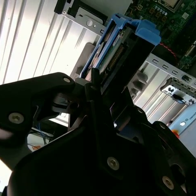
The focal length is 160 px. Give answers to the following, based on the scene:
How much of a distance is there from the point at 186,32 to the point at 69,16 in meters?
0.286

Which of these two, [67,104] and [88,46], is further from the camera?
[88,46]

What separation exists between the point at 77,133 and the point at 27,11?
1.395 feet

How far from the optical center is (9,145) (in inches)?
2.67

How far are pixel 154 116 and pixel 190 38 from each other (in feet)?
0.910

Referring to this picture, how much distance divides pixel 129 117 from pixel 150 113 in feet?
1.513

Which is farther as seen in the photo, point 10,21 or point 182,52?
point 10,21

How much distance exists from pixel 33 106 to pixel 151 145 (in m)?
0.068

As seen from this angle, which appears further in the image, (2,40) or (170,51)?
(2,40)

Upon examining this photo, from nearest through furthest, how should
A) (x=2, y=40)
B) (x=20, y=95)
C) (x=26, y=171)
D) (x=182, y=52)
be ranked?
1. (x=26, y=171)
2. (x=20, y=95)
3. (x=182, y=52)
4. (x=2, y=40)

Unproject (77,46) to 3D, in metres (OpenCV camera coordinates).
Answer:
(-0.058, -0.140, 0.439)

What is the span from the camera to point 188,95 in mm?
361

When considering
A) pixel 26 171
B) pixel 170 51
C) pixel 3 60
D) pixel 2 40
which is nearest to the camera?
pixel 26 171

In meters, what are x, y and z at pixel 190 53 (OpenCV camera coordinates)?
(0.246, -0.119, 0.427)

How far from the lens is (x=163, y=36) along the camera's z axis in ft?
1.340

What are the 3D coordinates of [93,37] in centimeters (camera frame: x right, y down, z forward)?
(-1.2, -16.1, 42.6)

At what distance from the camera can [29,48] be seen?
17.42 inches

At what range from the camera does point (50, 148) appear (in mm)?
68

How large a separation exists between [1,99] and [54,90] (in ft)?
0.103

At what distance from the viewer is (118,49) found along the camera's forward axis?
0.138 meters

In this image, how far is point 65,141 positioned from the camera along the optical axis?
0.242 feet

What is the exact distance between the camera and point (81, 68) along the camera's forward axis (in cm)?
46.5

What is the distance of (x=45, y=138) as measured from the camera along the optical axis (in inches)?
59.04
